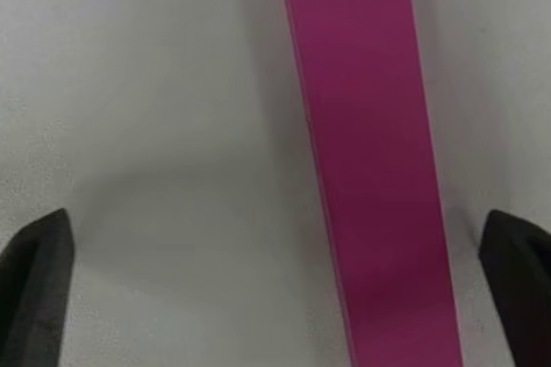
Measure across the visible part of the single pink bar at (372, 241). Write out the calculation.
Real span ≈ 1.8 cm
Opposite edges: (331, 249), (444, 229)
Apparent span = √((444 - 331)² + (249 - 229)²) = 115 px
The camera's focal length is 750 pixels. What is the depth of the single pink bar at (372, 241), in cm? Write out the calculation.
Distance = focal length × real span / apparent span = 750 × 1.8 / 115 = 11.7 cm
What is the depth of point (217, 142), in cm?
12.2
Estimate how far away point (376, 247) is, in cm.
11.9
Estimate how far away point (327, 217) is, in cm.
11.8
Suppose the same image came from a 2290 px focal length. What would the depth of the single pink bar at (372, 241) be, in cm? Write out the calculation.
Distance = focal length × real span / apparent span = 2290 × 1.8 / 115 = 35.8 cm
